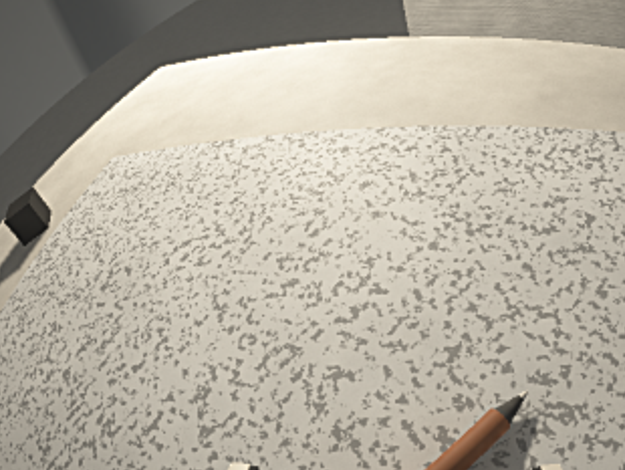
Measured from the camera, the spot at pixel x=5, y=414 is twenty-one centimetres away.
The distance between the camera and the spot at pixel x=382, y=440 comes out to fourteen centimetres.
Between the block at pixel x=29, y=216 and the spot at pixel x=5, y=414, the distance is seventeen centimetres.
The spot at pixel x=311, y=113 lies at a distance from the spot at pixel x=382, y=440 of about twenty-four centimetres.
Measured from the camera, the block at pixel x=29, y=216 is thirty-three centimetres away.
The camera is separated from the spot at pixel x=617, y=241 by sixteen centimetres.
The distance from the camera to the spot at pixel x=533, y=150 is twenty-two centimetres.
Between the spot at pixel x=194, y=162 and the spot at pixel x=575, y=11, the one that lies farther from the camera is the spot at pixel x=575, y=11.
